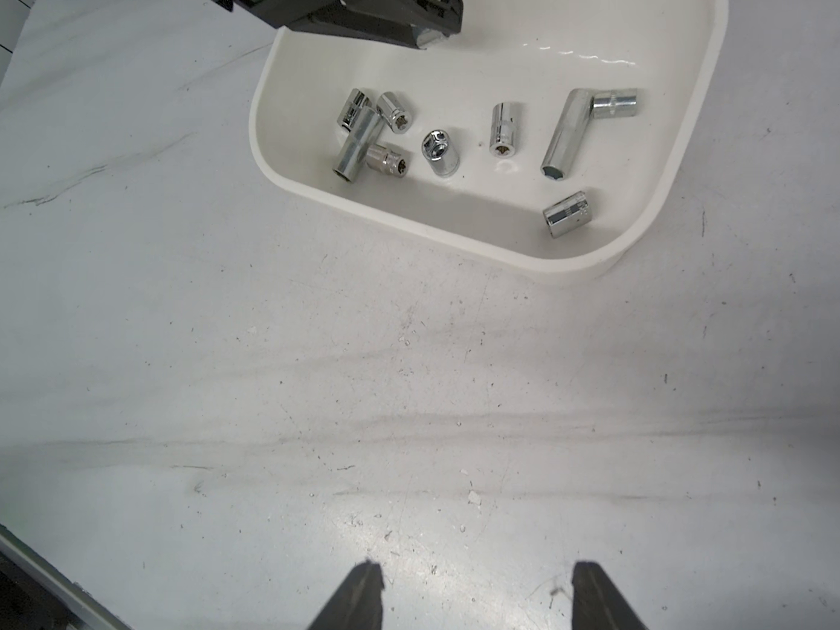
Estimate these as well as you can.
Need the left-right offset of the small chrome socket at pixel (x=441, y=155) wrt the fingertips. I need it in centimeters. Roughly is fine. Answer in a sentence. The lateral shift required before the jaws line up with the small chrome socket at pixel (x=441, y=155) is 3 centimetres left.
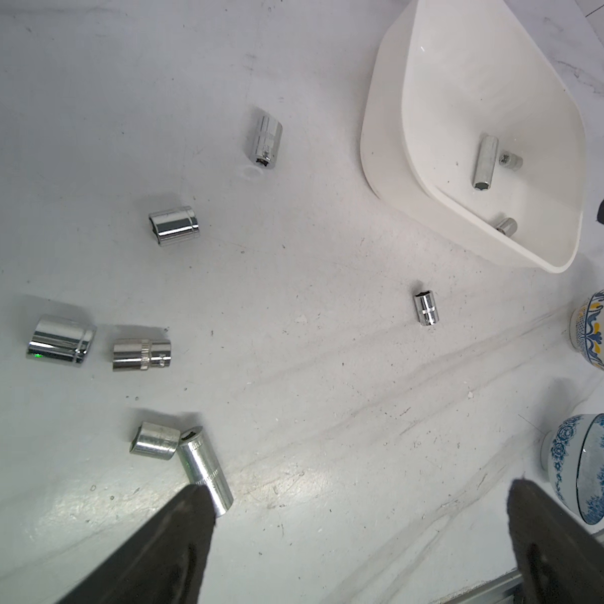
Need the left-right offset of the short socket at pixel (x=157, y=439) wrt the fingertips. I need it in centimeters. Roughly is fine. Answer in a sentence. The lateral shift required before the jaws line up with the short socket at pixel (x=157, y=439) is 10 centimetres left.
